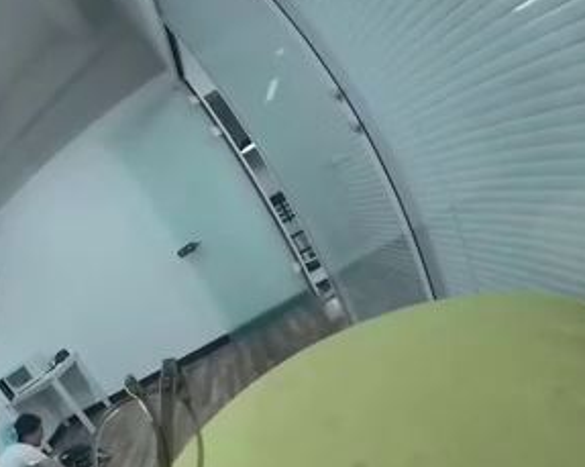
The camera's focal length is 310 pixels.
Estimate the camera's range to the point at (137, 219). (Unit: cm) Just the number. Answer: 261.0
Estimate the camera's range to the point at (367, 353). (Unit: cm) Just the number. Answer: 56.2
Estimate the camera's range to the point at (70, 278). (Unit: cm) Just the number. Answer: 244.0
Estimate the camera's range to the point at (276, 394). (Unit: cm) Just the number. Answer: 54.6
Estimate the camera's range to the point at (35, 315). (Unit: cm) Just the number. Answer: 233.2
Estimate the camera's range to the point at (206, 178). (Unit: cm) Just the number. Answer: 275.2
